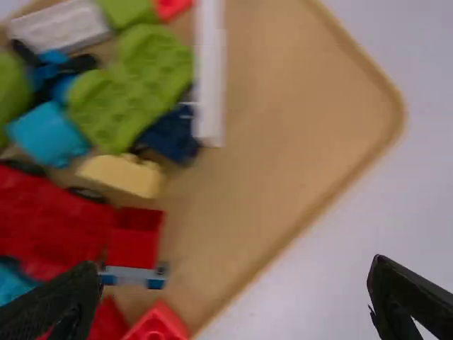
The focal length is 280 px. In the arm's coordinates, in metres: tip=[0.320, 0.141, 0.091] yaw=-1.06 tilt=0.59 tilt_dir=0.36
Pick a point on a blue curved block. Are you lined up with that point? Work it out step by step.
Blue curved block: at (43, 132)
Spot straight below the gripper: (217, 236)
Gap right in the picture: about -0.117 m
Gap up in the picture: about 0.072 m
Picture right, in the arm's axes = (cos(yaw), sin(yaw)) = (cos(-1.06), sin(-1.06)) = (0.489, -0.872)
Picture up, in the arm's axes = (-sin(yaw), cos(yaw)) = (0.872, 0.489)
Move = gap right * picture right + gap up * picture up = -0.117 * (0.489, -0.872) + 0.072 * (0.872, 0.489) = (0.006, 0.137) m
Goal = tip + move = (0.320, 0.141) + (0.006, 0.137) = (0.326, 0.278) m
Length of the move = sqrt(0.006^2 + 0.137^2) = 0.137 m
Lined up (within 0.02 m)? 0.137 >= 0.02, so no
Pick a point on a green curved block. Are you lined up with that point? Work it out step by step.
Green curved block: at (15, 88)
Spot straight below the gripper: (217, 236)
Gap right in the picture: about -0.129 m
Gap up in the picture: about 0.097 m
Picture right, in the arm's axes = (cos(yaw), sin(yaw)) = (cos(-1.06), sin(-1.06)) = (0.489, -0.872)
Picture up, in the arm's axes = (-sin(yaw), cos(yaw)) = (0.872, 0.489)
Move = gap right * picture right + gap up * picture up = -0.129 * (0.489, -0.872) + 0.097 * (0.872, 0.489) = (0.022, 0.160) m
Goal = tip + move = (0.320, 0.141) + (0.022, 0.160) = (0.342, 0.301) m
Length of the move = sqrt(0.022^2 + 0.160^2) = 0.162 m
Lined up (within 0.02 m)? 0.162 >= 0.02, so no
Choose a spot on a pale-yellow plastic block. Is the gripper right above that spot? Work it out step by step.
Pale-yellow plastic block: at (123, 173)
Spot straight below the gripper: (217, 236)
Gap right in the picture: about -0.063 m
Gap up in the picture: about 0.045 m
Picture right, in the arm's axes = (cos(yaw), sin(yaw)) = (cos(-1.06), sin(-1.06)) = (0.489, -0.872)
Picture up, in the arm's axes = (-sin(yaw), cos(yaw)) = (0.872, 0.489)
Move = gap right * picture right + gap up * picture up = -0.063 * (0.489, -0.872) + 0.045 * (0.872, 0.489) = (0.008, 0.077) m
Goal = tip + move = (0.320, 0.141) + (0.008, 0.077) = (0.328, 0.218) m
Length of the move = sqrt(0.008^2 + 0.077^2) = 0.077 m
Lined up (within 0.02 m)? 0.077 >= 0.02, so no
